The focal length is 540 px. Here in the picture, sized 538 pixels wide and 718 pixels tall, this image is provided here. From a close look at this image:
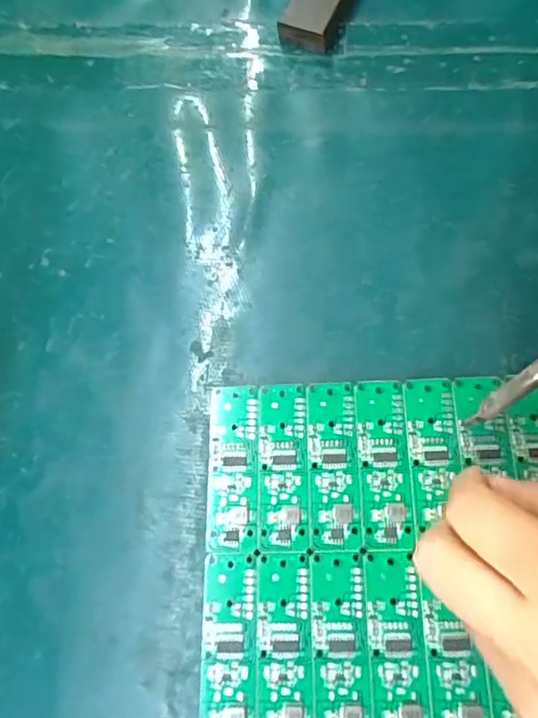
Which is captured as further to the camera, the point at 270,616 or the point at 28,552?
the point at 28,552

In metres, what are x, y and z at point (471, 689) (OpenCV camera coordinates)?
(0.076, 0.121, 0.212)

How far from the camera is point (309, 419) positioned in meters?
0.24

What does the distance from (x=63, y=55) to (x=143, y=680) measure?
33.6 centimetres

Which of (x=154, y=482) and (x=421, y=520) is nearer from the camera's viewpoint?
(x=421, y=520)

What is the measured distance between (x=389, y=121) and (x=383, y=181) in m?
0.04

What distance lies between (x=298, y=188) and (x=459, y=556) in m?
0.19

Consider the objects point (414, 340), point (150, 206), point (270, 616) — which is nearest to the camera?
point (270, 616)

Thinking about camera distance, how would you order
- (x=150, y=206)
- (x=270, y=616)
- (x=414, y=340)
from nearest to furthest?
(x=270, y=616), (x=414, y=340), (x=150, y=206)

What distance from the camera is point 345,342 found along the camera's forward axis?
0.851 ft

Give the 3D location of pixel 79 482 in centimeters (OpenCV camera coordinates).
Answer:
(-8.5, 5.4, 26.2)

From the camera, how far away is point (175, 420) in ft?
0.87

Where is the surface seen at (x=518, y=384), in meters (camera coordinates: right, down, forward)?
(0.100, 0.010, 0.211)

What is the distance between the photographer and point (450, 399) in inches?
9.34

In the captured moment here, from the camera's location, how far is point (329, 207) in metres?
0.28

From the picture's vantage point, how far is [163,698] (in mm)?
238

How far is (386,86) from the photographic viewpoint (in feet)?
0.95

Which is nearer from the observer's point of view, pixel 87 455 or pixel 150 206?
pixel 87 455

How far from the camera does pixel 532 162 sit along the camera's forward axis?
26.8 cm

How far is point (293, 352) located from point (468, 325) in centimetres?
8.5

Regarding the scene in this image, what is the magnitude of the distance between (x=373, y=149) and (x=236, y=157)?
0.08m

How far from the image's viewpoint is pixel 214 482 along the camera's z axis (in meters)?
0.24

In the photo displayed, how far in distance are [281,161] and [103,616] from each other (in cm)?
23.2
